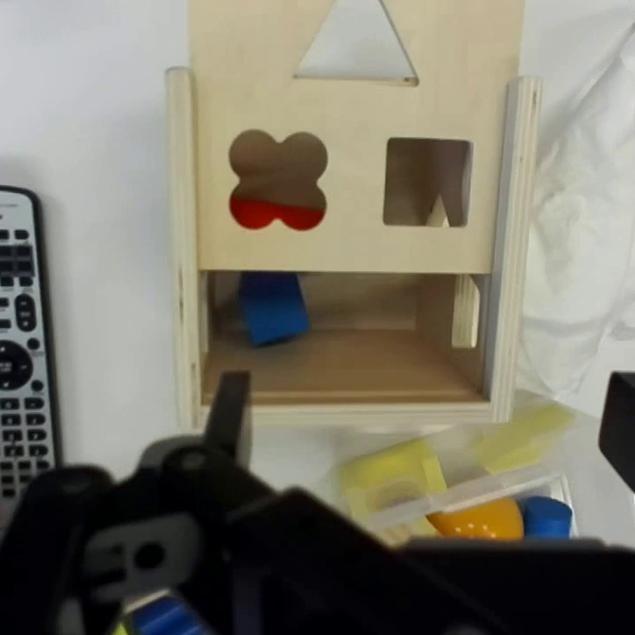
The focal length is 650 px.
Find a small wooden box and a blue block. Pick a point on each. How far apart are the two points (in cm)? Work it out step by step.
Small wooden box: at (401, 156), depth ≈ 27.0 cm
Blue block: at (272, 303), depth ≈ 31.9 cm
Difference in the image plane ≈ 8.2 cm
Depth difference = 31.9 - 27.0 = 4.9 cm
Distance = sqrt(difference in the image plane^2 + depth difference^2) = sqrt(8.2^2 + 4.9^2) = 9.6 cm
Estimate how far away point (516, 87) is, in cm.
23.6
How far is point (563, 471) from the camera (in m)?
0.420
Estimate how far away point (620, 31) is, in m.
0.378
